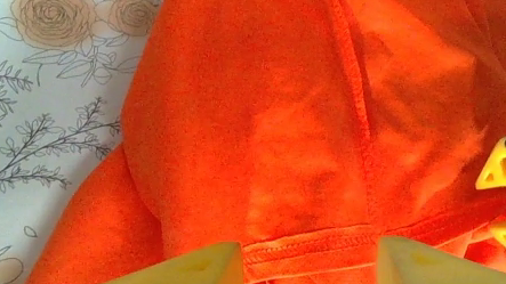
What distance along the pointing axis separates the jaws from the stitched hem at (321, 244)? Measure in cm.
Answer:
9.9 centimeters
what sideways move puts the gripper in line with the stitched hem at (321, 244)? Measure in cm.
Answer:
right by 0.8 centimeters
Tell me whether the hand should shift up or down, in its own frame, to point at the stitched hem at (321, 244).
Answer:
down
